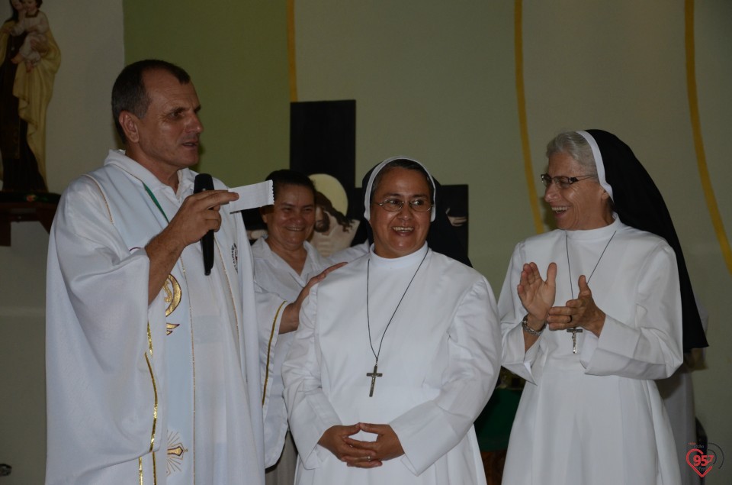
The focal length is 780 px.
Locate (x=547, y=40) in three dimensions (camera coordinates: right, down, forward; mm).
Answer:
(1574, -1748, 6789)

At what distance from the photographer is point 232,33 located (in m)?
7.39

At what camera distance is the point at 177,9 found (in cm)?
748

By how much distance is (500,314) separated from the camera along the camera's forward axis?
149 inches

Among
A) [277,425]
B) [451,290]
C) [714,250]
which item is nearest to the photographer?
[451,290]

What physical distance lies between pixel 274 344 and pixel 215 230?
92 cm

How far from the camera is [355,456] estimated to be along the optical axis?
2.92m

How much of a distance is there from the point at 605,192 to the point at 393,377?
1328 mm

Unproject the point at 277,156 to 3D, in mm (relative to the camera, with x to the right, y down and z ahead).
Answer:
(-821, -790, 7254)

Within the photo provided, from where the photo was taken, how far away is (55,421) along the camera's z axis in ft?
9.86

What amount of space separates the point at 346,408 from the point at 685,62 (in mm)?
4882

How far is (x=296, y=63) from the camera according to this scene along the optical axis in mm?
7305

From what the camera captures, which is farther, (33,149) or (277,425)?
(33,149)

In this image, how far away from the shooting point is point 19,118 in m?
7.48

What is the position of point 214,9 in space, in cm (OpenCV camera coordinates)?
(-143, -220, 743)

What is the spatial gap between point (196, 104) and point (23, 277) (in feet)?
15.8

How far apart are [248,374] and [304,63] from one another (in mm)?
4466

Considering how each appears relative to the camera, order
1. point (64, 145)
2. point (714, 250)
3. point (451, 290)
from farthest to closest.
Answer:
point (64, 145) > point (714, 250) > point (451, 290)

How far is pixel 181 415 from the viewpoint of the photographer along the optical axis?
3.13 metres

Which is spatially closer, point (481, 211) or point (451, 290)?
point (451, 290)

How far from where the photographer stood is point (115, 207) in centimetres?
315

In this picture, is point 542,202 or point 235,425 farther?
point 542,202

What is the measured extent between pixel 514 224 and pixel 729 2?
2.53 m
